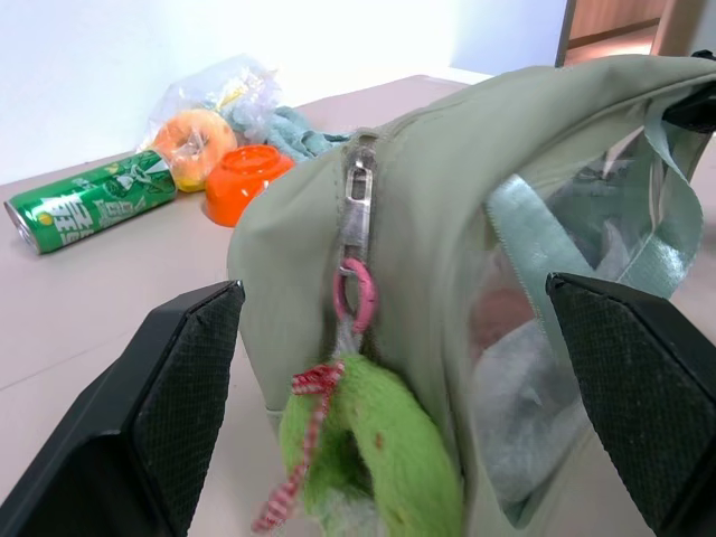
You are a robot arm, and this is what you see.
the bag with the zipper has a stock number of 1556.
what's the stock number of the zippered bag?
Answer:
it's 1556.
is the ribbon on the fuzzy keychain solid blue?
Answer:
no, it's a red and white checkered ribbon.
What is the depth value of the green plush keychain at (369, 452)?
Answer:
Maybe 11.1 cm.
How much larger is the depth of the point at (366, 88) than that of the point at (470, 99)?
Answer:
67.0 cm.
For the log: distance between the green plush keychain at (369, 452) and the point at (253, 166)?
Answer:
35.7 cm or so.
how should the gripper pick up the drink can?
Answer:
grip it gently around the middle so it doesn't get dented or roll away.
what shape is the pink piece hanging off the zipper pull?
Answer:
it's a ring shape, like a small loop.
